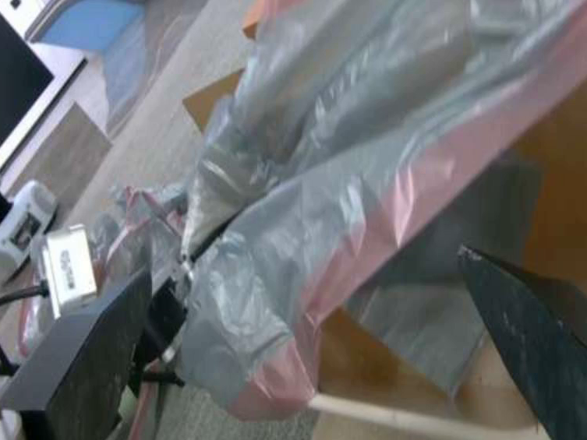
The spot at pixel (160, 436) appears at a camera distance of 0.8 metres.
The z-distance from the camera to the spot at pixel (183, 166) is 1.6 metres.
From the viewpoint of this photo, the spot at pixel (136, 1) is 4.4 metres away.
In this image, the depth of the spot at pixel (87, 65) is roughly 4.6 metres.
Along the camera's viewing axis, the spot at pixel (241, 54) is 1.8 metres out.
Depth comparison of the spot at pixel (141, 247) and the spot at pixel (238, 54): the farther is the spot at pixel (238, 54).
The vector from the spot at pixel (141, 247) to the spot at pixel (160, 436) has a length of 0.4 metres.
